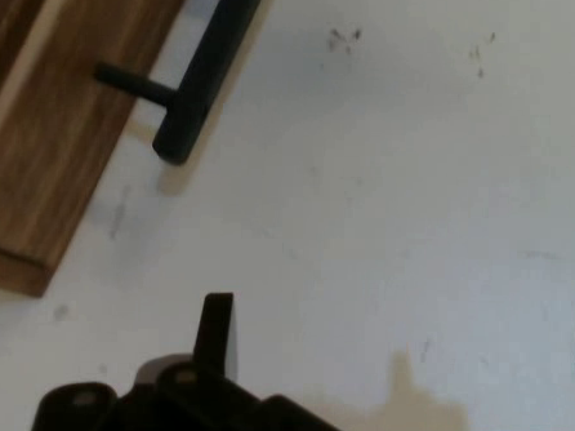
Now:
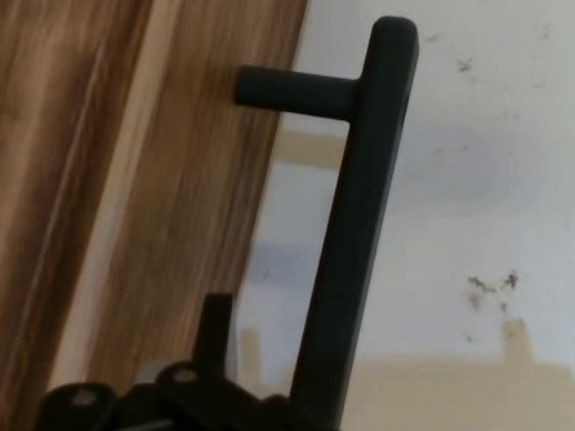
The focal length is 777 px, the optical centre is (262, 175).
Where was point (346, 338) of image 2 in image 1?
[246, 5]
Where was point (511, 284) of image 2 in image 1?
[356, 38]
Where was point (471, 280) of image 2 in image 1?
[332, 33]
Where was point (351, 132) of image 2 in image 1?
out of view
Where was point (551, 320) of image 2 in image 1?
[375, 62]
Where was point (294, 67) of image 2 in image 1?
out of view
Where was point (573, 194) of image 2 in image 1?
out of view
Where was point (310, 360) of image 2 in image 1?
[221, 13]
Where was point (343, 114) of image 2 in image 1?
out of view
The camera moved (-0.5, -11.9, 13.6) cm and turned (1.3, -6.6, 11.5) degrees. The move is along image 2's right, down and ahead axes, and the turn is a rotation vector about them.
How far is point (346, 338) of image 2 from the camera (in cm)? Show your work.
In image 1: (246, 5)
Lens distortion: small
With the camera's turn undone = (246, 5) rotated by (-1.3, 6.6, -11.5) degrees = (303, 21)
Parallax in y = 21 − 338 = -317 px
Pixels from centre = 21 − 175 = -154 px
Depth = (focal length × move down − pixels from centre × move ahead) ÷ parallax = (777 × (-11.9) − (-154) × 13.6) ÷ (-317) = (-9246.3 − (-2094.4)) ÷ (-317) = -7151.9 ÷ (-317) = 22.6 cm
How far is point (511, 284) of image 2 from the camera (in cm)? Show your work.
In image 1: (356, 38)
Lens distortion: small
With the camera's turn undone = (356, 38) rotated by (-1.3, 6.6, -11.5) degrees = (419, 28)
Parallax in y = 28 − 284 = -256 px
Pixels from centre = 28 − 175 = -147 px
Depth = (focal length × move down − pixels from centre × move ahead) ÷ parallax = (777 × (-11.9) − (-147) × 13.6) ÷ (-256) = (-9246.3 − (-1999.2)) ÷ (-256) = -7247.1 ÷ (-256) = 28.3 cm
